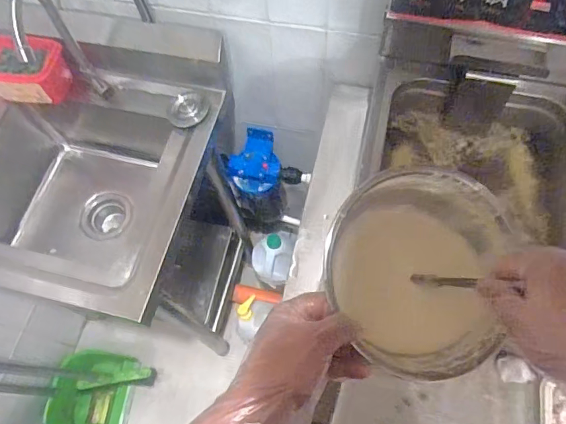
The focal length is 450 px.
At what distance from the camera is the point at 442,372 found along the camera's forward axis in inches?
16.04

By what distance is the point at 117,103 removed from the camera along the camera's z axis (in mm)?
892

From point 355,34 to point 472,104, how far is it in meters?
0.241

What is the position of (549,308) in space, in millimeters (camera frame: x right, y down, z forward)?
(191, 69, 324)

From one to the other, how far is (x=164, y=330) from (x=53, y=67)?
0.874 meters

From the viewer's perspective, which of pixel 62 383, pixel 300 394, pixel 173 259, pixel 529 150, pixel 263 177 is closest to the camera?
pixel 300 394

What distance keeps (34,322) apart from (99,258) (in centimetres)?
37.2

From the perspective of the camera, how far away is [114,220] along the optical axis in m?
1.086

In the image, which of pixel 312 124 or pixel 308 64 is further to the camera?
pixel 312 124

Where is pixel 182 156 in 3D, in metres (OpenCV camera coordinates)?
(-0.190, -0.104, 0.849)

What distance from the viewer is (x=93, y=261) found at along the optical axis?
1074 millimetres

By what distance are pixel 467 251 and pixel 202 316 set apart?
3.072ft

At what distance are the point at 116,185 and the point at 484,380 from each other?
108.8 cm

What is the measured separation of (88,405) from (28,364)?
0.835 ft

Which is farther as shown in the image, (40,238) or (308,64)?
(40,238)

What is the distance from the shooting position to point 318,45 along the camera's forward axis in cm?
81.5

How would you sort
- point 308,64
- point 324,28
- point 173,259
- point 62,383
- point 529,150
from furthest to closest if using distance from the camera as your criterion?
point 62,383 → point 173,259 → point 308,64 → point 324,28 → point 529,150

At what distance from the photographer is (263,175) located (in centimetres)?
112.7

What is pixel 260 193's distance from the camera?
44.76 inches

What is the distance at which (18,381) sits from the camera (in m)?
1.244

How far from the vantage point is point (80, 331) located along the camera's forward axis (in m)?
1.485

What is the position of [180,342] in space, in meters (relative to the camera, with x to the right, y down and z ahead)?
(-0.332, 0.424, 1.462)

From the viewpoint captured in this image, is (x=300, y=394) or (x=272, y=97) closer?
(x=300, y=394)
